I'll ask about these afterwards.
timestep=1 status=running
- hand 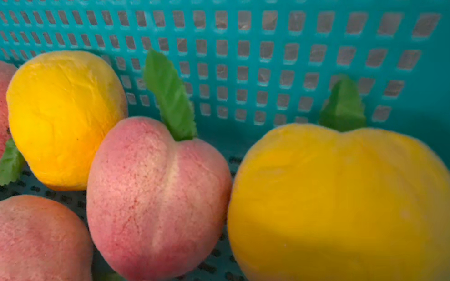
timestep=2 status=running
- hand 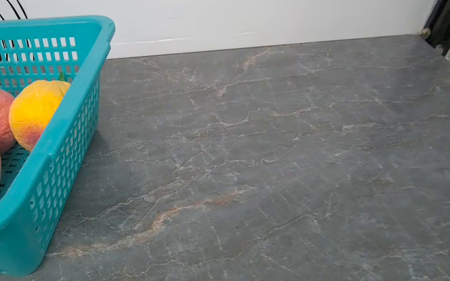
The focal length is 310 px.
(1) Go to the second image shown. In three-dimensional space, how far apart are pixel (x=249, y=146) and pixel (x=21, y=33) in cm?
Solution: 27.2 cm.
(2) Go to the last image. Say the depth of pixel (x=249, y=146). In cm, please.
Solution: 33.9 cm.
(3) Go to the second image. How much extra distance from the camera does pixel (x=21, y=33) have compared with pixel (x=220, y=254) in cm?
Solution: 5.7 cm.
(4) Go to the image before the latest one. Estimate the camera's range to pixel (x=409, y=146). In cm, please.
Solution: 12.4 cm.
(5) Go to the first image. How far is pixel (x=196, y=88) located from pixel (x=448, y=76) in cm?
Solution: 10.3 cm.
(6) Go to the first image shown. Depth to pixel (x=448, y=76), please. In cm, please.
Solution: 14.7 cm.
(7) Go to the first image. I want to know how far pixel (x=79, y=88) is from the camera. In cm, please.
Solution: 14.6 cm.
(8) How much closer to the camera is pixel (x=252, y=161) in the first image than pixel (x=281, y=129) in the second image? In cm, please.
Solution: 23.1 cm.
